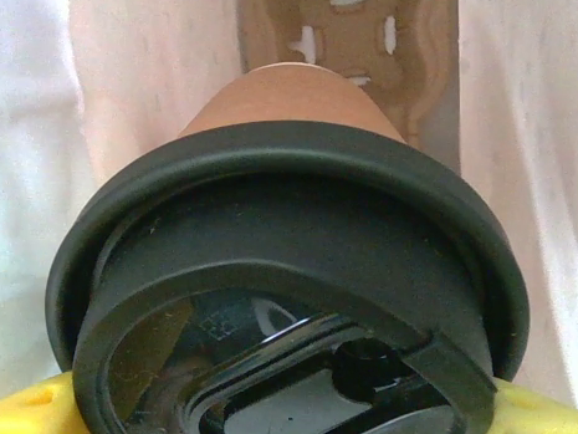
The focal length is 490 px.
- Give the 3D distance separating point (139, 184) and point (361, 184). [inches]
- Taking depth into account, point (139, 184) and point (361, 184) are 1.4 in apart.
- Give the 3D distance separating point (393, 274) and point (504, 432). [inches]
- Taking depth into account, point (393, 274) and point (504, 432) are 1.1 in apart.
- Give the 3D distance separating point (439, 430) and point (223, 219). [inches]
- Taking depth into account, point (439, 430) and point (223, 219) are 2.1 in apart.
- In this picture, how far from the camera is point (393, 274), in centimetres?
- In camera coordinates, point (393, 274) has a depth of 7.2 cm.
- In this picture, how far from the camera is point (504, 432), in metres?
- Point (504, 432) is at a depth of 0.073 m.
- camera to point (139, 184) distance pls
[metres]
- Point (139, 184) lies at roughly 0.074 m from the camera.
